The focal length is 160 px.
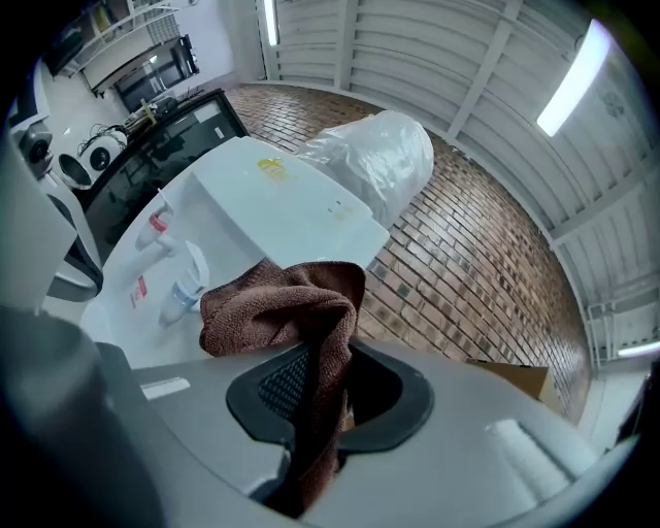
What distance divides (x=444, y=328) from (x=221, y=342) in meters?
0.69

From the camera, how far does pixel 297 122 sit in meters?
0.95

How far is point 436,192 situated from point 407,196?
0.64 meters

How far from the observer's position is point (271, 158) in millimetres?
166

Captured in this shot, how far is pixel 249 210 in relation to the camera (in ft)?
0.45

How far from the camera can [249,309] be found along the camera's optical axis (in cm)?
9.6

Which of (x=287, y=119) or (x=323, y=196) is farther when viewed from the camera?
(x=287, y=119)

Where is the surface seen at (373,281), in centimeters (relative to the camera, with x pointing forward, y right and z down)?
(55.5, 15.2, 8.2)

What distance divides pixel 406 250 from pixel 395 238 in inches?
2.61

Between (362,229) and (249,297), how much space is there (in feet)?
0.35

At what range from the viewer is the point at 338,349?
78 millimetres

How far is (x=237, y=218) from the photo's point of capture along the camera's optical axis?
13.3 centimetres

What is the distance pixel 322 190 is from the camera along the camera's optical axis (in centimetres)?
15.0

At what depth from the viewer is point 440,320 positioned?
50.7cm

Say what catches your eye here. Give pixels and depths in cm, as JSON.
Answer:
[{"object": "cloth", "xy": [279, 304], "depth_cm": 10.1}]

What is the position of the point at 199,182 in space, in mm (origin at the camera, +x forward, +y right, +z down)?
(150, -168, -97)

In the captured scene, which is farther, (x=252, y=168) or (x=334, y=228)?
(x=252, y=168)

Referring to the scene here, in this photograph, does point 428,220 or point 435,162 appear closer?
point 428,220
